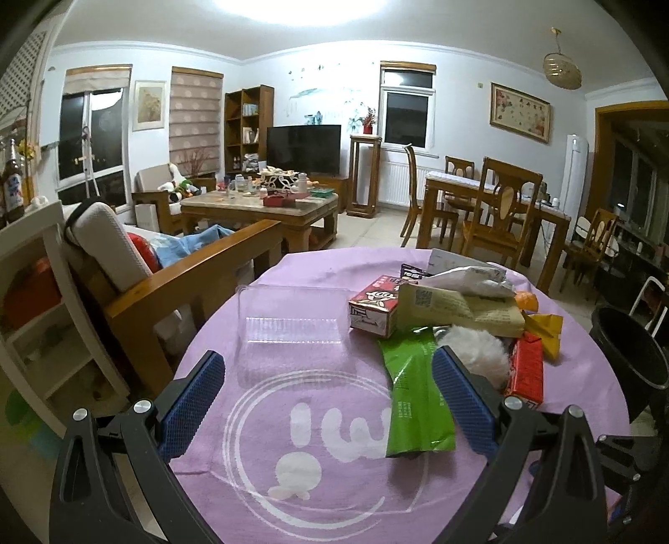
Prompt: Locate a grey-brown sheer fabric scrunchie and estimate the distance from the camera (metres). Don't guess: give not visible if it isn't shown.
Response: not visible

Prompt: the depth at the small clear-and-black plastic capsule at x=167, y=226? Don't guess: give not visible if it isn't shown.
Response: not visible

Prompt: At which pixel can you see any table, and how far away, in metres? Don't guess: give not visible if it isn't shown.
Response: x=293, y=481, 0.127 m

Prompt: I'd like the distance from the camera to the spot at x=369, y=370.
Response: 0.218 m.

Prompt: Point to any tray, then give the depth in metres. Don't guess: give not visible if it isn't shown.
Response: x=289, y=331, 0.253 m

